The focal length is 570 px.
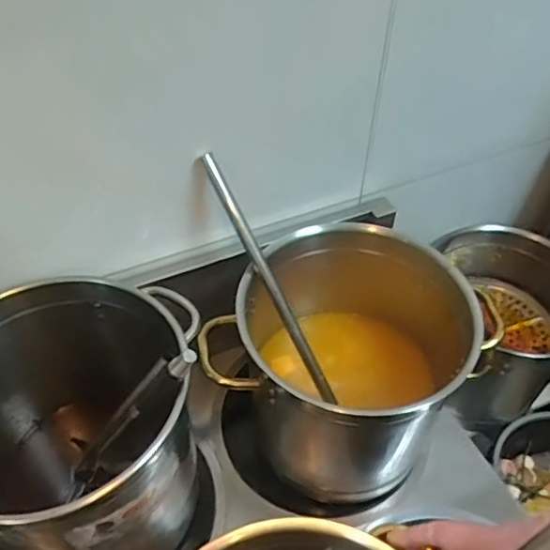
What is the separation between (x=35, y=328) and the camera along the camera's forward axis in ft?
2.62

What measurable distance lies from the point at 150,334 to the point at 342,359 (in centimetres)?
30.9

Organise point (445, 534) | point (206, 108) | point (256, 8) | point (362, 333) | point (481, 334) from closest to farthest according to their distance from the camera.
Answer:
point (445, 534), point (481, 334), point (256, 8), point (362, 333), point (206, 108)

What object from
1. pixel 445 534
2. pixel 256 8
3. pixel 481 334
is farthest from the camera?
pixel 256 8

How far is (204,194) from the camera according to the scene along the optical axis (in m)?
0.80

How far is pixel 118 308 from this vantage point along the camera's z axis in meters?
0.77

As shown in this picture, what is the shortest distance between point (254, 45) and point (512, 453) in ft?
3.22

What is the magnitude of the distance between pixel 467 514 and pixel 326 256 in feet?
1.45

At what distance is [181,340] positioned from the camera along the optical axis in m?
0.67

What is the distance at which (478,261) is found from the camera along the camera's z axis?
1.20 m

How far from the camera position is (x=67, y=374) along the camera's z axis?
0.82m

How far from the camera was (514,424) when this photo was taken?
116.2 cm

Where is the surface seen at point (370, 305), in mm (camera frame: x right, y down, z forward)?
(153, 49, 917)

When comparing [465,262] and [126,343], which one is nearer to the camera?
[126,343]

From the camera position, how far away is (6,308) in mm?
666

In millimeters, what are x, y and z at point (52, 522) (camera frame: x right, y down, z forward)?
(-317, 352, 813)

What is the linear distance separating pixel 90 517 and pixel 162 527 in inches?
4.20

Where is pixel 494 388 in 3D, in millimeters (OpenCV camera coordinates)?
(441, 227, 1150)

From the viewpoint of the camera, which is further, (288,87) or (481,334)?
(288,87)

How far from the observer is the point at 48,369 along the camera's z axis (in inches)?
32.19

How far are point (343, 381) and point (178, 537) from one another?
344mm

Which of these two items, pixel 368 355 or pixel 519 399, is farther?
pixel 519 399

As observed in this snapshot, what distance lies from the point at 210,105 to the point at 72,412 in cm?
57.4
